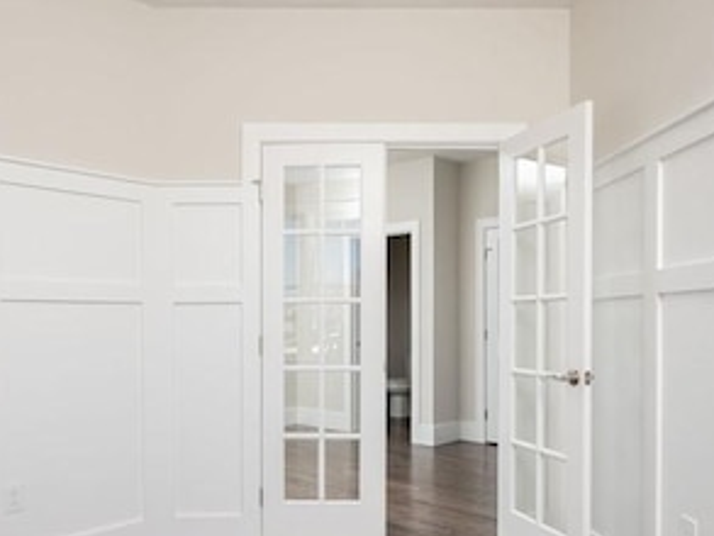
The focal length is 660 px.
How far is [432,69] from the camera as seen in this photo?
132 inches

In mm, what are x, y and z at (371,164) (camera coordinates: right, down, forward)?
(58, -490, 3260)

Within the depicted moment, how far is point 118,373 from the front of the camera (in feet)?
9.57

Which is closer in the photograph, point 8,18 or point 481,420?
point 8,18

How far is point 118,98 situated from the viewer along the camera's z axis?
3052 mm

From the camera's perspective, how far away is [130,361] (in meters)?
2.96

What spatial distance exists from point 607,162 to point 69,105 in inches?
92.1

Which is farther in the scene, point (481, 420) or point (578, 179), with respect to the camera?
point (481, 420)

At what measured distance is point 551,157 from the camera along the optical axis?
9.90 ft

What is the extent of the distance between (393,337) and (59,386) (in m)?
5.59

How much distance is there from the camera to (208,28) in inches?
129

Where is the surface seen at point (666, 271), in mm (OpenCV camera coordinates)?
(1066, 24, 2395)

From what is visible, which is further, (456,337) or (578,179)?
(456,337)

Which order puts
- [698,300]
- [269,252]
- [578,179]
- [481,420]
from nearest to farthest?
[698,300]
[578,179]
[269,252]
[481,420]

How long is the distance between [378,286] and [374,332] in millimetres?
227

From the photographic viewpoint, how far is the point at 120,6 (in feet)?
10.2

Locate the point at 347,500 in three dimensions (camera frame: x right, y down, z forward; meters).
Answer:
(-0.05, 1.14, 3.13)

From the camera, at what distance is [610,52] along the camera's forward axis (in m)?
2.97

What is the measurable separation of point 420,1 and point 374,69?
0.37 m

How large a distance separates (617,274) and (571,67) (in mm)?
1155

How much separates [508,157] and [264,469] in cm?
189

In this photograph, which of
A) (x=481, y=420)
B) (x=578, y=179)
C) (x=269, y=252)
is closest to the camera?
(x=578, y=179)

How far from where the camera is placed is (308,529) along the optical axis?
121 inches
